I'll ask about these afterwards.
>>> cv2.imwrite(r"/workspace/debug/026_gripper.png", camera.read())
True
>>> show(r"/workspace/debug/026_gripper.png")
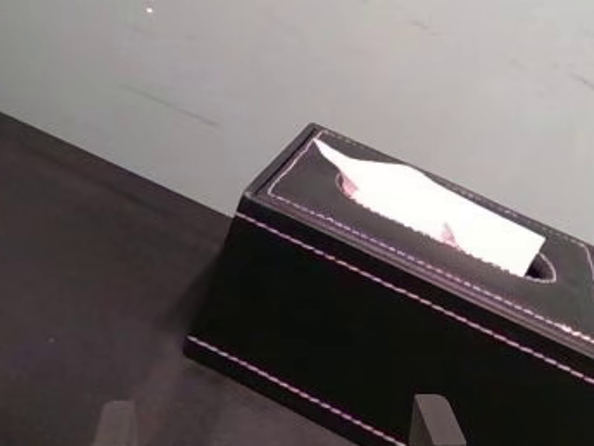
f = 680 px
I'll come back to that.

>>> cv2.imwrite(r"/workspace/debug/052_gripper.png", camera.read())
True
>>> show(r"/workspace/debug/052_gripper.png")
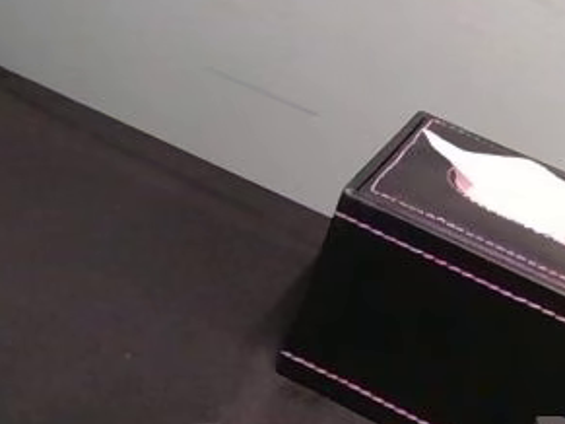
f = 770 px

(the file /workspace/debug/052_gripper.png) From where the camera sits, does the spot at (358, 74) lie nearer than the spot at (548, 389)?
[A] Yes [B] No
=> [B]
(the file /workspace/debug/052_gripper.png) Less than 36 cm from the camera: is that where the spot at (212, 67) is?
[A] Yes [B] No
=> [B]
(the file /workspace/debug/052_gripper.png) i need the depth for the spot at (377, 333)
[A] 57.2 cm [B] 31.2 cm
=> [B]
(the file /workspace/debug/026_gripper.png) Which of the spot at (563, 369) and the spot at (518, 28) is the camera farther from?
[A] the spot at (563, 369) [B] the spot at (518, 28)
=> [B]
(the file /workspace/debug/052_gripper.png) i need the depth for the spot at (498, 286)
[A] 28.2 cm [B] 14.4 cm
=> [A]
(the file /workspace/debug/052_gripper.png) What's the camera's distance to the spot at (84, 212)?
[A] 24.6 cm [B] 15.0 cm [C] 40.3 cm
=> [C]
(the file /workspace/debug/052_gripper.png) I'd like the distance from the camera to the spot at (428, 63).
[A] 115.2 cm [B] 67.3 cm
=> [B]
